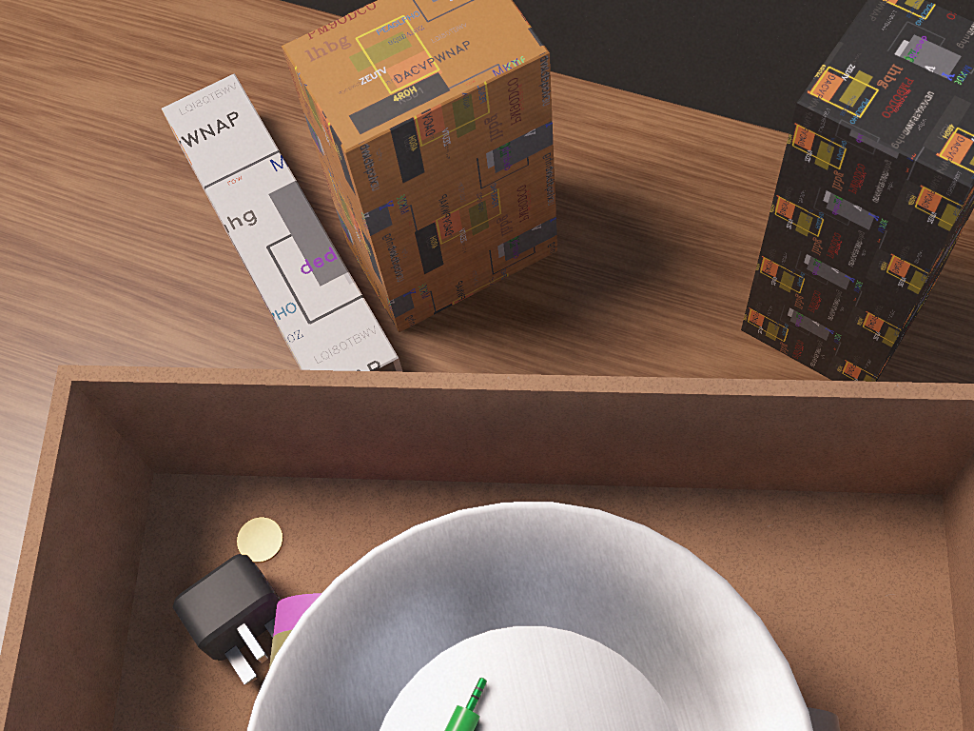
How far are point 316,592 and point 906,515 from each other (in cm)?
28.4

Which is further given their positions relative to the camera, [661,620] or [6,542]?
[6,542]

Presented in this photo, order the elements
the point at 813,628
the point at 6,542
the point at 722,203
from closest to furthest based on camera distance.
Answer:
the point at 813,628 < the point at 6,542 < the point at 722,203

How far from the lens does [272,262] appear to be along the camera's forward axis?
0.672 metres

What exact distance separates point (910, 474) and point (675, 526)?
111 mm

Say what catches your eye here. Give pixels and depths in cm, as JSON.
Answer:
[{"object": "coin", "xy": [260, 539], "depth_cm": 64.5}]

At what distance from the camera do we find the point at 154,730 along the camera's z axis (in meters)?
0.613

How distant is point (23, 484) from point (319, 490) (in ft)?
0.500

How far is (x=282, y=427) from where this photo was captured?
597mm

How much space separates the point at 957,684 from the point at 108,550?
15.32 inches

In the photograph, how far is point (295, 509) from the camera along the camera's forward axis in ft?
2.141

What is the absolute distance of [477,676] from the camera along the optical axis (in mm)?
536

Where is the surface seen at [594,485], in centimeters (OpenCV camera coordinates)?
(5.2, 5.9, 64.7)

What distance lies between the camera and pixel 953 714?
59.2 centimetres

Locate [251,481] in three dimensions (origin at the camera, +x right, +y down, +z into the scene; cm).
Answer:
(-11.7, 5.8, 66.0)

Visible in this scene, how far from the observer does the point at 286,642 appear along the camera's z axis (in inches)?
21.06

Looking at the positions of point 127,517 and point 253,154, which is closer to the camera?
point 127,517

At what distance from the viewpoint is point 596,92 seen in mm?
744
